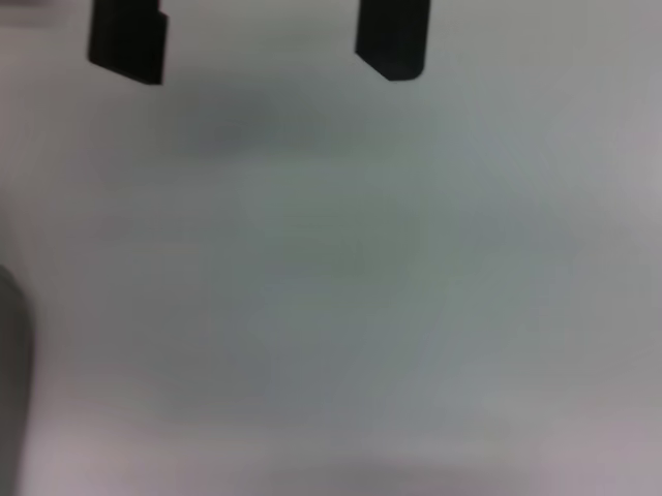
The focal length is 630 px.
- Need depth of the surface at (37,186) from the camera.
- Approximately 27.4 centimeters.
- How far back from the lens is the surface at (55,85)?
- About 29.9 centimeters.
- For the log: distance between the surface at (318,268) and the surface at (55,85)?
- Around 16.0 centimeters.
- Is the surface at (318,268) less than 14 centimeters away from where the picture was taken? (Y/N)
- N
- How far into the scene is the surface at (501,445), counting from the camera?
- The surface at (501,445) sits about 20.9 centimeters away.
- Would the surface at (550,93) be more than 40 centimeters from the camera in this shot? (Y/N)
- N
